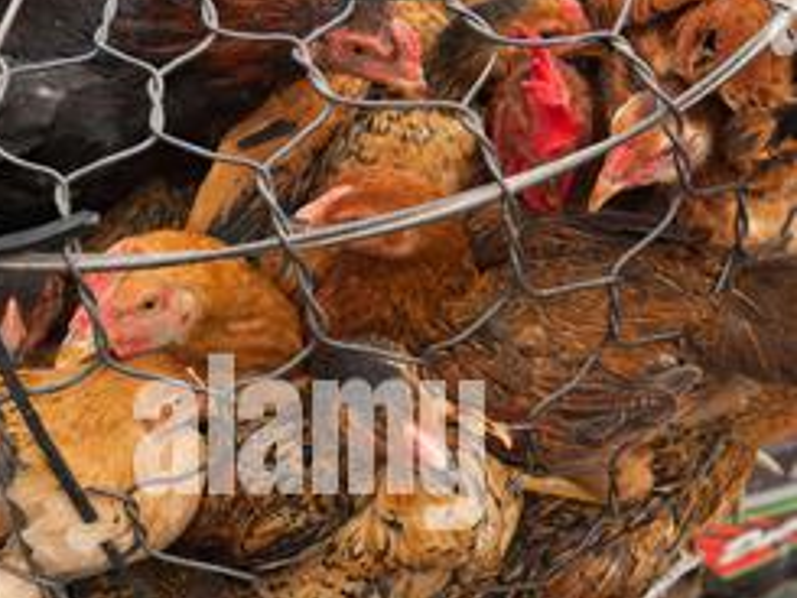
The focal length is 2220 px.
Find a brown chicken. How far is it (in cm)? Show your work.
Pixel: (414, 128)
Opposite edges: (193, 209), (583, 30)
Span in the image = sqrt((583 - 193)**2 + (209 - 30)**2) = 429 px
True span ~ 26.6 cm
Depth = focal length * true span / span in the image = 2220 * 26.6 / 429 = 137.7 cm
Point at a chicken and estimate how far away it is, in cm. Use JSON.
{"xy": [339, 567], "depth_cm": 132.8}
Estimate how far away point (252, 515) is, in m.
1.294
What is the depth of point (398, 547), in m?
1.322
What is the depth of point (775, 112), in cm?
141.1
